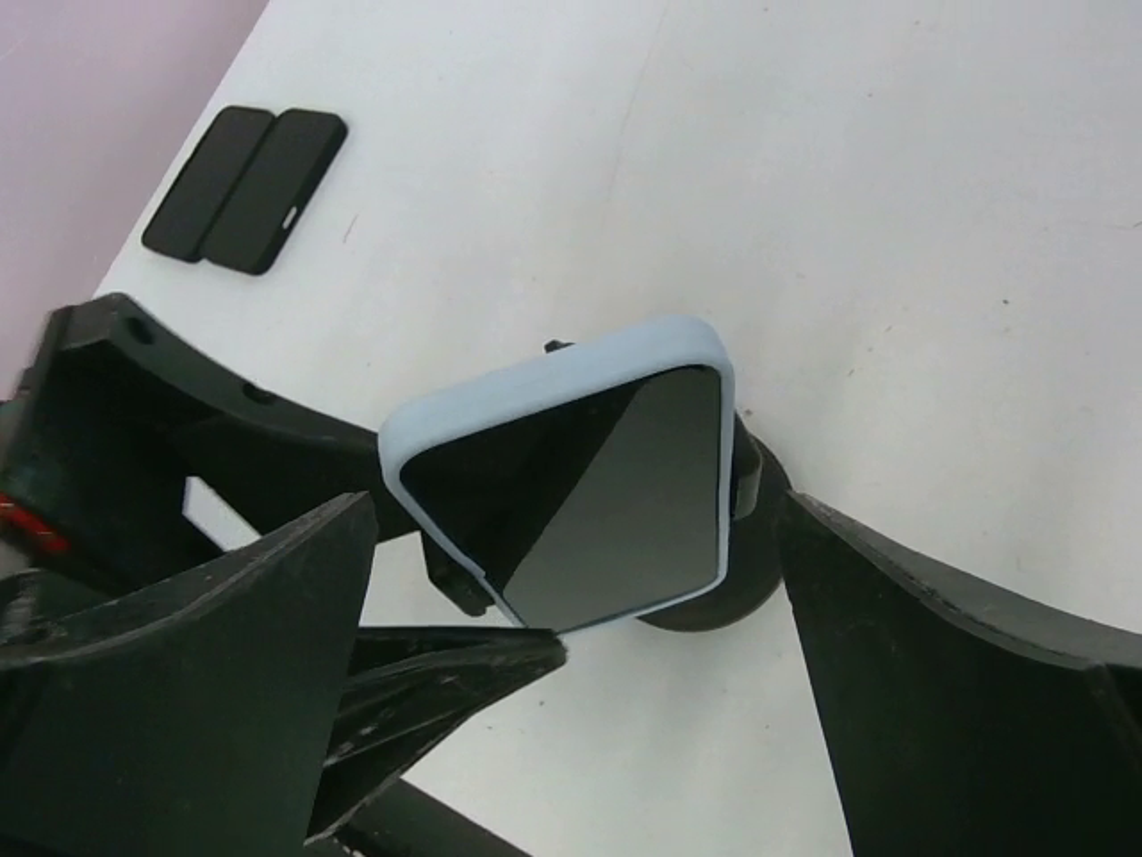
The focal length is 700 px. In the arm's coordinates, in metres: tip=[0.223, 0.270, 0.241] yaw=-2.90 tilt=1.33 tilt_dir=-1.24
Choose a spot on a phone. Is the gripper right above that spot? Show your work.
Phone: at (564, 474)
Spot straight below the gripper: (741, 643)
Offset right in the picture ~ -0.010 m
Offset up in the picture ~ 0.017 m
Picture right, in the arm's axes = (cos(yaw), sin(yaw)) = (cos(-2.90), sin(-2.90)) = (-0.971, -0.239)
Picture up, in the arm's axes = (-sin(yaw), cos(yaw)) = (0.239, -0.971)
Move = offset right * picture right + offset up * picture up = -0.010 * (-0.971, -0.239) + 0.017 * (0.239, -0.971) = (0.014, -0.014) m
New position = tip + move = (0.223, 0.270) + (0.014, -0.014) = (0.237, 0.256) m
Distance to move = sqrt(0.014**2 + (-0.014)**2) = 0.01980 m
Lined up (within 0.02 m)? 0.01980 < 0.02, so yes
